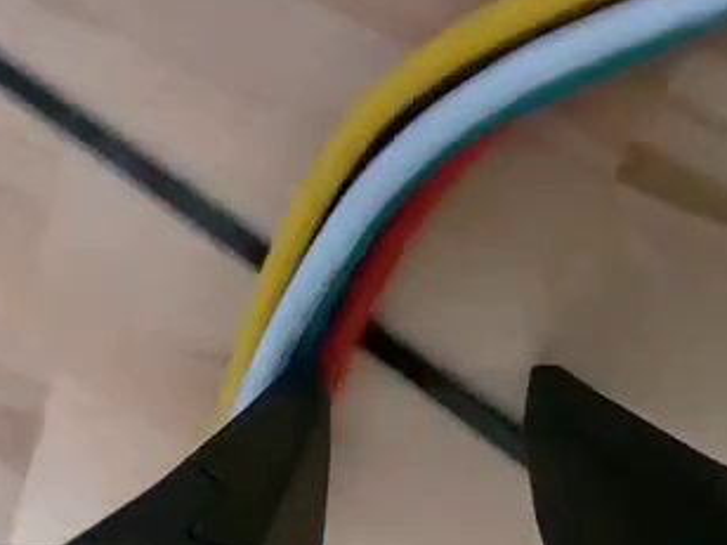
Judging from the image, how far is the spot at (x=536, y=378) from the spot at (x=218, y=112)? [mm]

About 56 mm apart.

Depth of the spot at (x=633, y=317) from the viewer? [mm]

About 96 mm from the camera.

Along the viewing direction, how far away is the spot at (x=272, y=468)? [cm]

About 7.3 cm.

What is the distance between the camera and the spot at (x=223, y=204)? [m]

0.109 m from the camera.

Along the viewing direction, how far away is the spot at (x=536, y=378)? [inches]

4.0 in from the camera.

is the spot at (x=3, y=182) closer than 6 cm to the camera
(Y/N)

N

